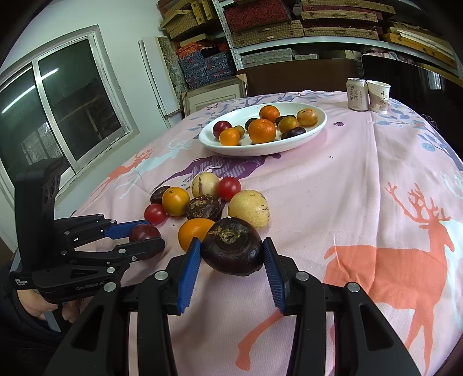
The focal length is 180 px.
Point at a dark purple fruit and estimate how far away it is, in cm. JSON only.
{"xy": [232, 248], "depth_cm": 11.2}
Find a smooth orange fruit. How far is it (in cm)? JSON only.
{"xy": [196, 227], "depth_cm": 16.1}
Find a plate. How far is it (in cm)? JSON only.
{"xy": [238, 116], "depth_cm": 41.4}
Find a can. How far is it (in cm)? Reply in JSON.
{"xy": [357, 89], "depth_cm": 31.1}
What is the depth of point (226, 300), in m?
0.12
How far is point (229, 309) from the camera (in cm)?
11.8
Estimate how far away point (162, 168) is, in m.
0.36
